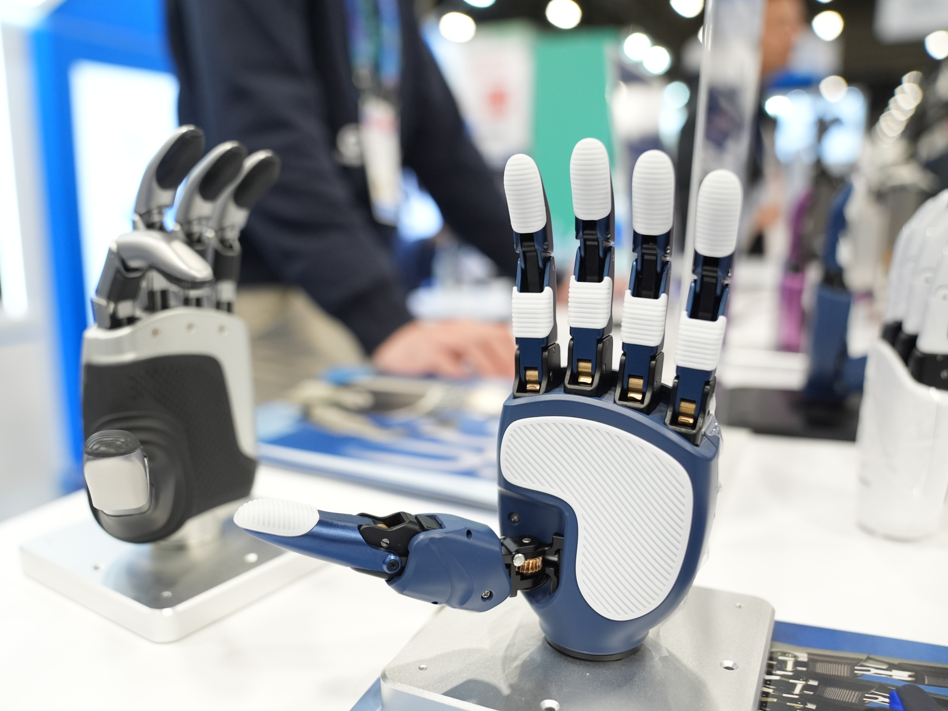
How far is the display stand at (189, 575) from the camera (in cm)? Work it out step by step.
Edges: (24, 569), (321, 564)
Physical span: about 15.8 cm
Span in pixels = sqrt((321 - 24)^2 + (569 - 564)^2) = 297 px
Focal length: about 790 px
Depth = focal length * physical span / span in pixels = 790 * 15.8 / 297 = 42.0 cm
